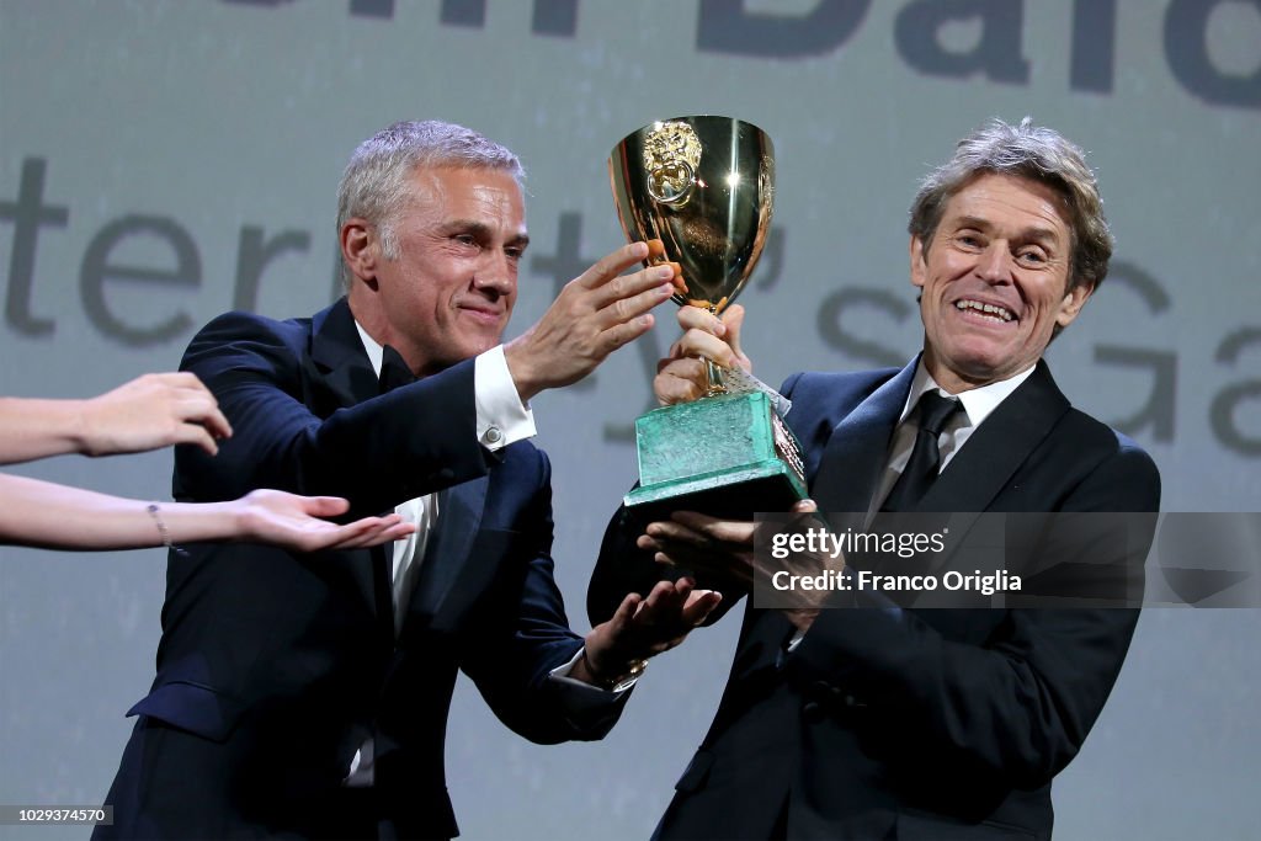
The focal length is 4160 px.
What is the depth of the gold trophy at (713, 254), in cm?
373.8
